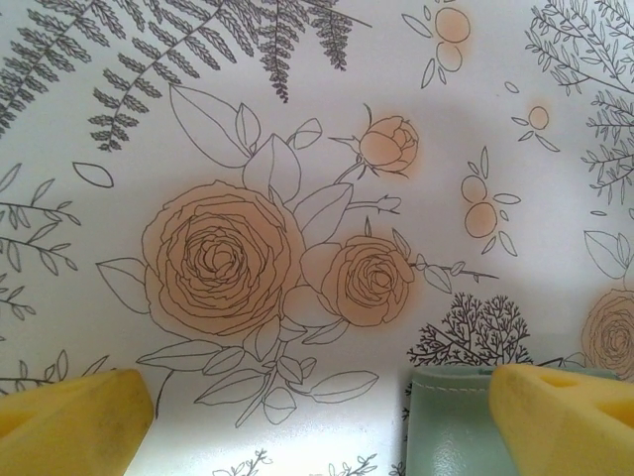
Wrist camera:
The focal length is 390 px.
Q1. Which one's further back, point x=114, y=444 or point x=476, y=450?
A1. point x=476, y=450

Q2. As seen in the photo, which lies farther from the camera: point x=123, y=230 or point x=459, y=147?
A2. point x=459, y=147

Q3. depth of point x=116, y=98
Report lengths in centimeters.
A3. approximately 9.0 cm

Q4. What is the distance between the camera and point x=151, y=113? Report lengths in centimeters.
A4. approximately 9.3 cm

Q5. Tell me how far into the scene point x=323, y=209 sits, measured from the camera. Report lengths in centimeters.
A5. approximately 10.7 cm

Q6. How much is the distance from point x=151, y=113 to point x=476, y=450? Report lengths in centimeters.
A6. approximately 12.7 cm

